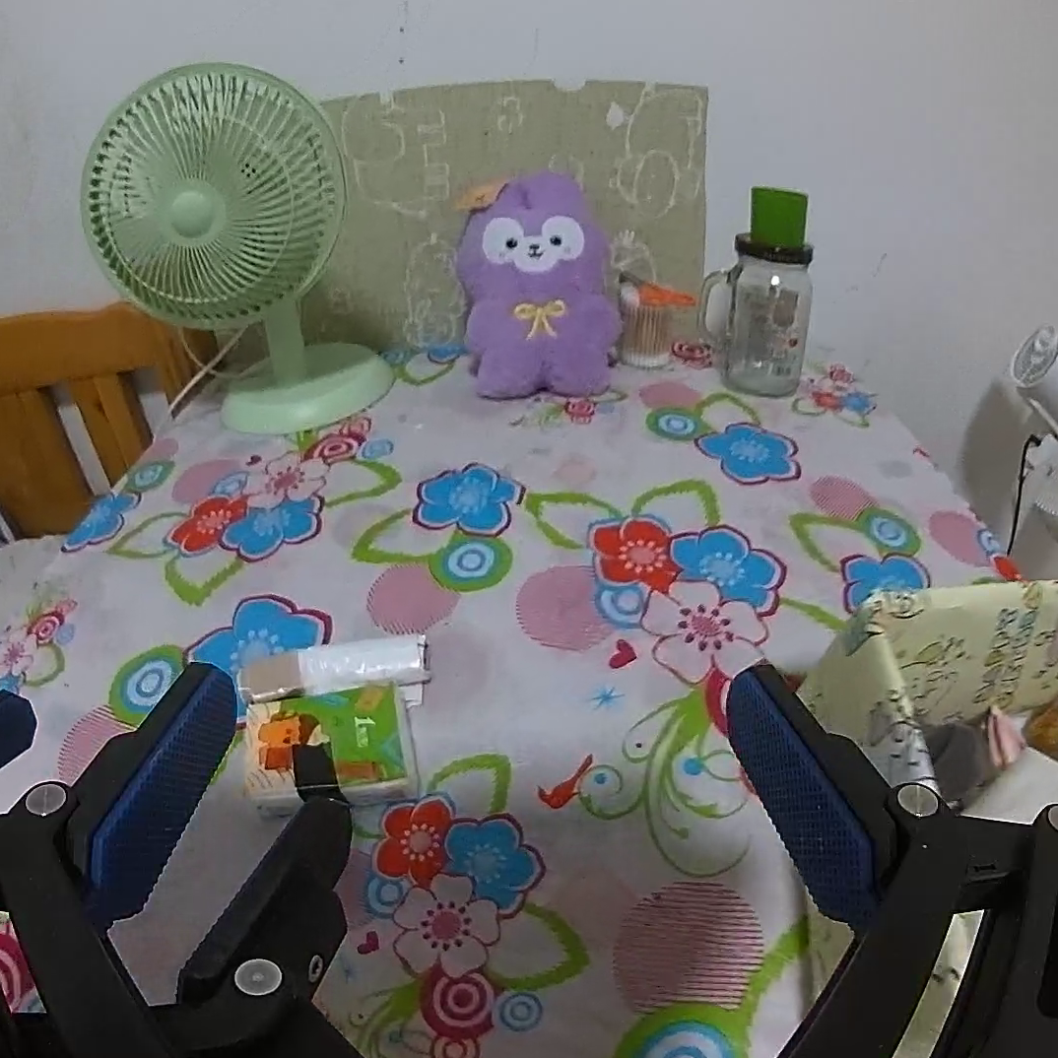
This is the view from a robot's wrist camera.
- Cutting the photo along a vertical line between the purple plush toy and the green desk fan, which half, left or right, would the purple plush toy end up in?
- Right
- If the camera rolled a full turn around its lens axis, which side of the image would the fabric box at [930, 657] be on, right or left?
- Right
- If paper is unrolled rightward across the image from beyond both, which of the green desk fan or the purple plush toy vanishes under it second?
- The purple plush toy
